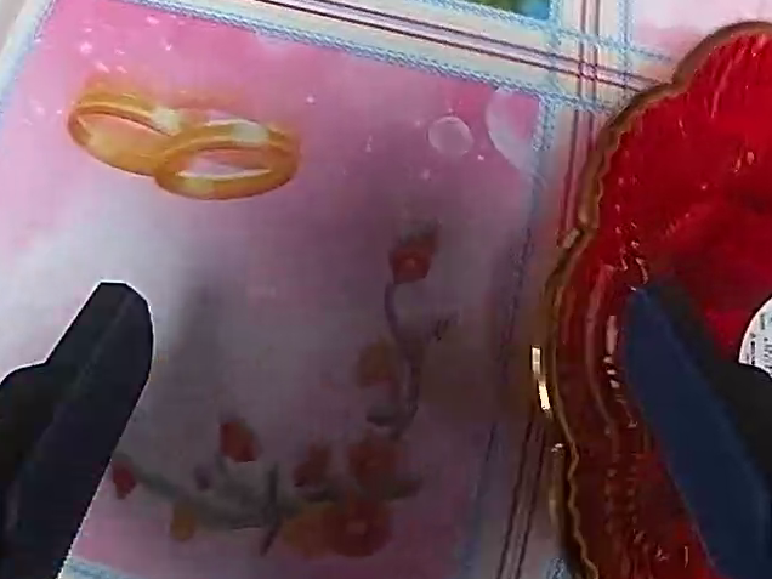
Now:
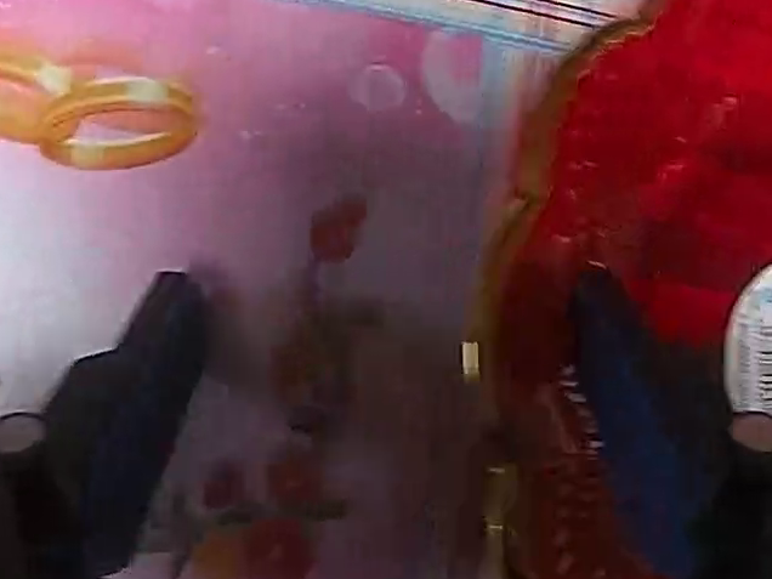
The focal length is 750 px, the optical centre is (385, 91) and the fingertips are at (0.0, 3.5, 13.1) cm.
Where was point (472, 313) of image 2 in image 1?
[531, 327]
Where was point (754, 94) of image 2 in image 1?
[768, 148]
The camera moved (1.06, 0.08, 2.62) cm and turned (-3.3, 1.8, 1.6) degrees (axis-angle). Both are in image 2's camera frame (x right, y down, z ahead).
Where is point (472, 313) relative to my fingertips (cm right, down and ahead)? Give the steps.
Same point in image 1: (531, 327)
Lens distortion: too large to triangulate
Depth ≈ 12.8 cm
Right of the camera = (x − centre x) × depth ÷ focal length = (472 − 385) × 12.8 ÷ 750 = 1.5 cm
Down from the camera = (y − centre y) × depth ÷ focal length = (313 − 91) × 12.8 ÷ 750 = 3.8 cm
Offset = (right, down, depth) − fingertips = (1.5, 3.8, 12.8) − (0.0, 3.5, 13.1) = (1.5, 0.3, -0.3) cm
Between the fingers? yes
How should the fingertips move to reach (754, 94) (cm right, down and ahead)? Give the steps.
Same point in image 1: (768, 148)
Lens distortion: too large to triangulate
Depth ≈ 13.6 cm
Right of the camera ≈ 7.3 cm
Down from the camera ≈ 0.1 cm
Offset = (right, down, depth) − fingertips = (7.3, 0.1, 13.6) − (0.0, 3.5, 13.1) = (7.3, -3.4, 0.5) cm
Between the fingers? no
